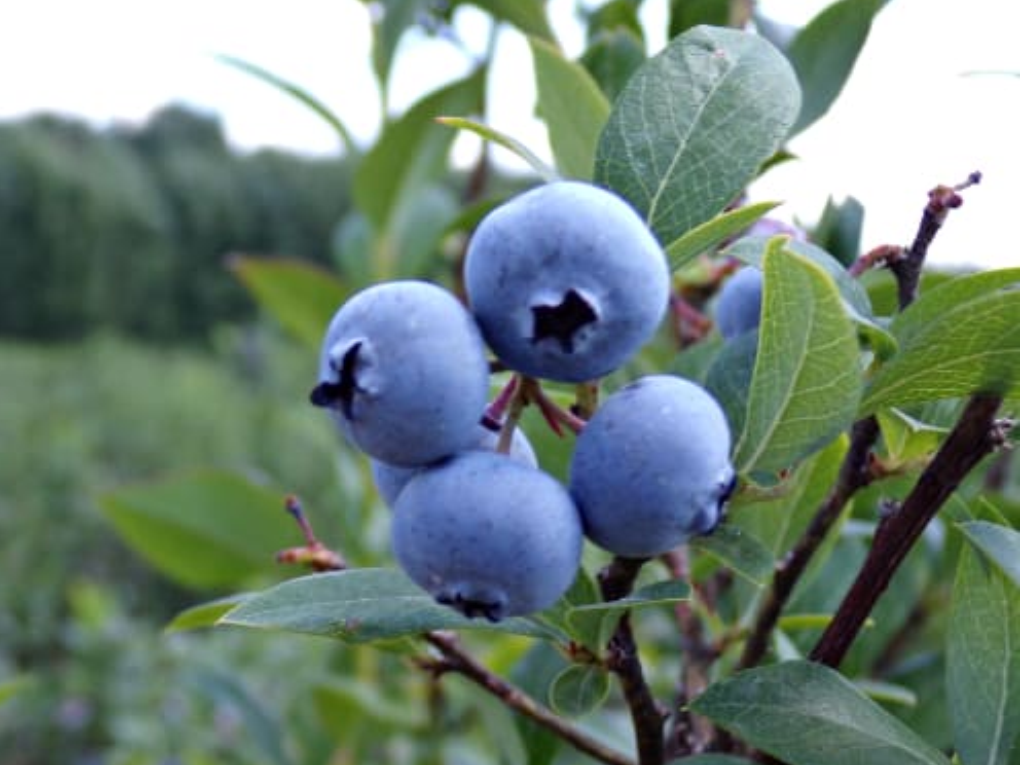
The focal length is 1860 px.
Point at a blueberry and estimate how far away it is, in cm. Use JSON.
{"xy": [566, 282], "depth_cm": 14.1}
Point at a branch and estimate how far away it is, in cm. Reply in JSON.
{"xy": [912, 523], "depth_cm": 15.9}
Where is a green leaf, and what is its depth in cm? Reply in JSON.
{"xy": [360, 607], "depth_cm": 16.2}
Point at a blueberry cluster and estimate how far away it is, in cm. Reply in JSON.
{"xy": [545, 330], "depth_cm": 14.2}
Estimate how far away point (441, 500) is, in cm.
14.3
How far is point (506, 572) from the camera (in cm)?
14.3
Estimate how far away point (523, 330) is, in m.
0.14
